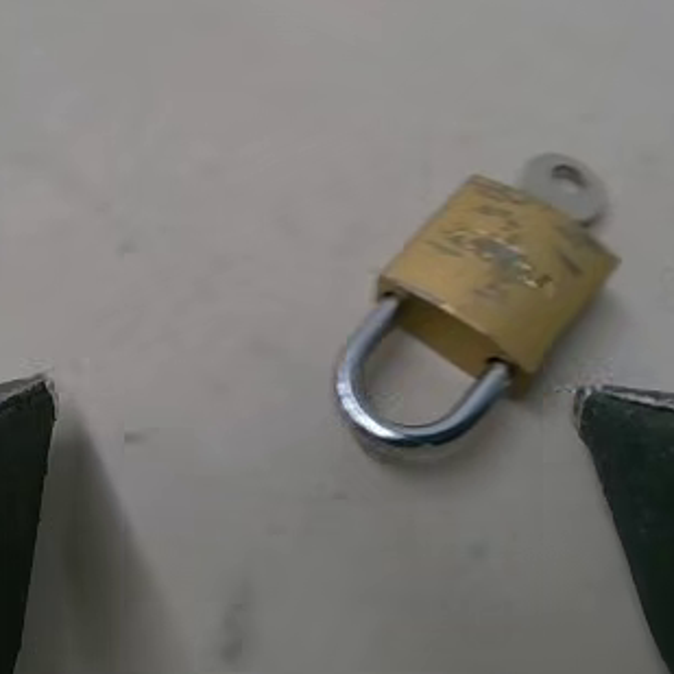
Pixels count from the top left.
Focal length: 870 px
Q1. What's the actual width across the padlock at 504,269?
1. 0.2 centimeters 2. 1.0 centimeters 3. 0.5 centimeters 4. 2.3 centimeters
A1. 4.

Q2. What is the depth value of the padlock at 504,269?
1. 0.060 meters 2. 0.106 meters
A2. 2.

